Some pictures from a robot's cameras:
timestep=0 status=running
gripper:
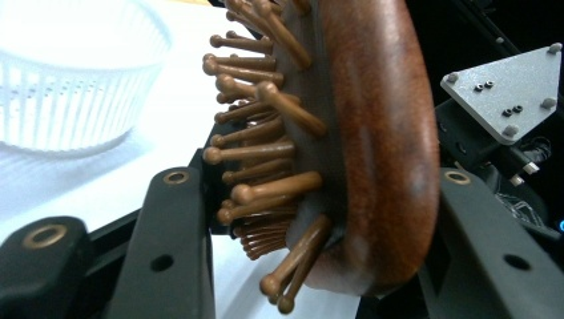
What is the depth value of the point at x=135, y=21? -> 10.0in
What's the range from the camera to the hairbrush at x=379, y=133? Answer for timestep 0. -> 2.1in
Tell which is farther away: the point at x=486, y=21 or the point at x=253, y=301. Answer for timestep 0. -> the point at x=486, y=21
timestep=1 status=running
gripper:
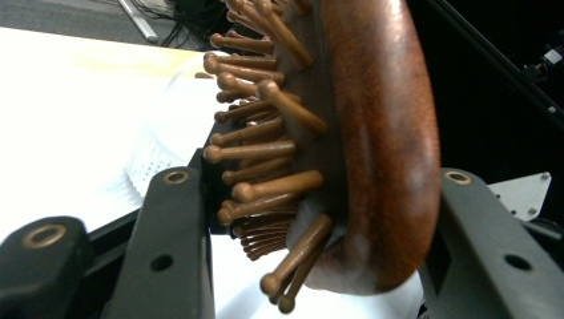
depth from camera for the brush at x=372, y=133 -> 2.2in
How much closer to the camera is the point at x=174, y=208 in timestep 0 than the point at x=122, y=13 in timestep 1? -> 59.8in
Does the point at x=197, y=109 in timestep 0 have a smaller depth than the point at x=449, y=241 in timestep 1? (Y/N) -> N
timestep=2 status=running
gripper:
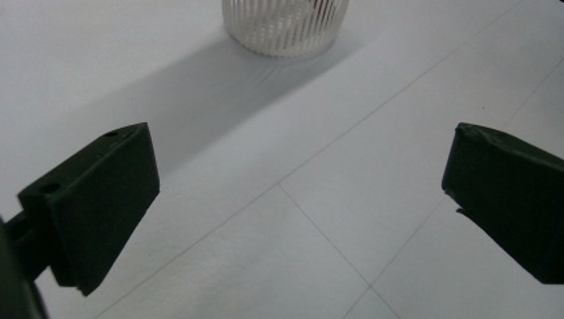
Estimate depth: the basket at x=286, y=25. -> 9.7in
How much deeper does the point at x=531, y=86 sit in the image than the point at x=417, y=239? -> 4.5in
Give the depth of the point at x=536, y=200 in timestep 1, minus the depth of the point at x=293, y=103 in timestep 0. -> 8.2in
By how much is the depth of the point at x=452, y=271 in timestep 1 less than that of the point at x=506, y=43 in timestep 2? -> 11.7in
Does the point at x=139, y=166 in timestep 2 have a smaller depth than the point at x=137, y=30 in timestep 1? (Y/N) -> Y
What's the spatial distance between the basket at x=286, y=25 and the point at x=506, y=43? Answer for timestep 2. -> 12.0in
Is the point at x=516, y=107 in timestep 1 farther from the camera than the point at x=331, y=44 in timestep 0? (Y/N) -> Y
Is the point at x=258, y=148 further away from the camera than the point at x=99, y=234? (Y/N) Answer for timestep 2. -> Y
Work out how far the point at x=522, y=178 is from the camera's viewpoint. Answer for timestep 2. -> 2.6in
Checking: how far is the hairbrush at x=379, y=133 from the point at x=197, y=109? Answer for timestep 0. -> 12.8in
